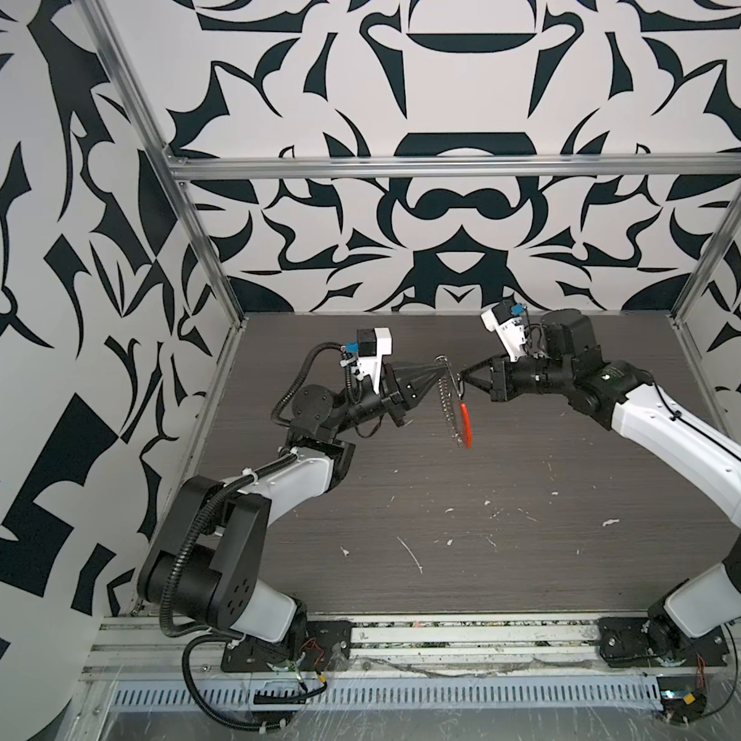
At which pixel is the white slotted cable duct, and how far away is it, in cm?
(533, 696), 71.4 cm
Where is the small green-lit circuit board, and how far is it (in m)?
(683, 702), 0.714 m
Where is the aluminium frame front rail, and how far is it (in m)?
(410, 648), 0.764 m
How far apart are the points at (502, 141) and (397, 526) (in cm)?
78.5
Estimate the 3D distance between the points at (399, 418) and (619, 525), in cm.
50.4
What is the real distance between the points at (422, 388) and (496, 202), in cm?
53.9
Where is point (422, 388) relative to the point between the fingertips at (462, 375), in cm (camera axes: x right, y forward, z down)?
-6.4, -6.3, 1.9
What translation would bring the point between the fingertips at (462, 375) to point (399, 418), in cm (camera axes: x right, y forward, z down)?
-9.6, -9.1, 6.1
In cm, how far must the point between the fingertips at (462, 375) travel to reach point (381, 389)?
16.1
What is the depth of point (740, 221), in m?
1.040
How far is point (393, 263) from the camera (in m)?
1.169
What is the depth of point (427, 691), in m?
0.716
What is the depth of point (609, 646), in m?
0.748
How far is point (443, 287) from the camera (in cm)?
123.0
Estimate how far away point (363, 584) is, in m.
0.824
